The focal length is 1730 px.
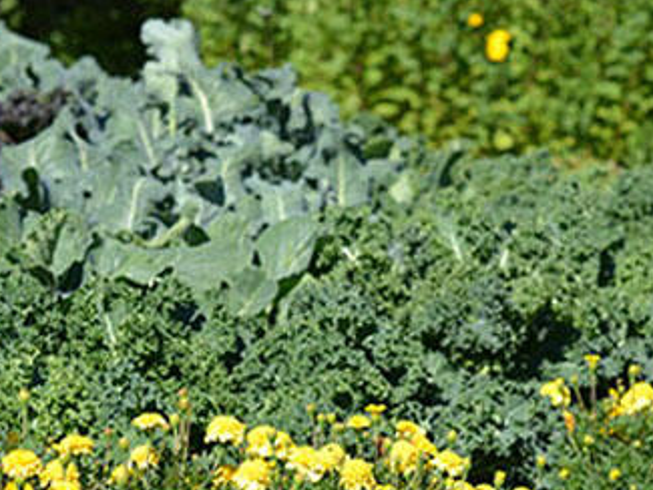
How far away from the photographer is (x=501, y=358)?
182 inches

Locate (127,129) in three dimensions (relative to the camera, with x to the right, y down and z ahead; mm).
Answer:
(-702, -407, 6151)

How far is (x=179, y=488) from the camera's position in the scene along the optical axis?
3600 mm

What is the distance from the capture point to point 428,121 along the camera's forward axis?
369 inches

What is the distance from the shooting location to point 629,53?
29.7 feet

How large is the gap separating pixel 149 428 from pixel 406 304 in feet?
3.45

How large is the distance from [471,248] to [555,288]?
1.56ft

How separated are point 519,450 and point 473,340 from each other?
33cm

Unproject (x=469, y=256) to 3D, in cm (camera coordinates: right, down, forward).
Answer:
(43, 3, 517)

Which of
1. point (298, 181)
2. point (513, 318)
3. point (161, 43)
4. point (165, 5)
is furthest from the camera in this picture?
point (165, 5)

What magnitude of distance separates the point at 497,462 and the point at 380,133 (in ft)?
10.7

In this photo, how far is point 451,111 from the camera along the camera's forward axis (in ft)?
31.2

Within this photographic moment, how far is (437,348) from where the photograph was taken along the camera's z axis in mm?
4525

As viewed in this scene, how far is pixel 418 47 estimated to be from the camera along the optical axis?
9.32 meters

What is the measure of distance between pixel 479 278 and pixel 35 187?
1.49 meters

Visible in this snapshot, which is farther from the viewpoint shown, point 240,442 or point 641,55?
point 641,55

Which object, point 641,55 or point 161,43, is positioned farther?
point 641,55

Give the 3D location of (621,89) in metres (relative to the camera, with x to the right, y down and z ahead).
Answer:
(1.54, -0.81, 9.06)

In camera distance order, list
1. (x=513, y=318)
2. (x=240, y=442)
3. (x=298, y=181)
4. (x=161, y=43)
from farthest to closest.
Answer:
(x=161, y=43)
(x=298, y=181)
(x=513, y=318)
(x=240, y=442)

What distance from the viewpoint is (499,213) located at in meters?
5.58

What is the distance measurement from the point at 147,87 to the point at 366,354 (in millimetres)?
2848

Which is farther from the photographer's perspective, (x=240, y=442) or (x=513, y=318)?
(x=513, y=318)

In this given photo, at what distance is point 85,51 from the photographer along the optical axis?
531 inches
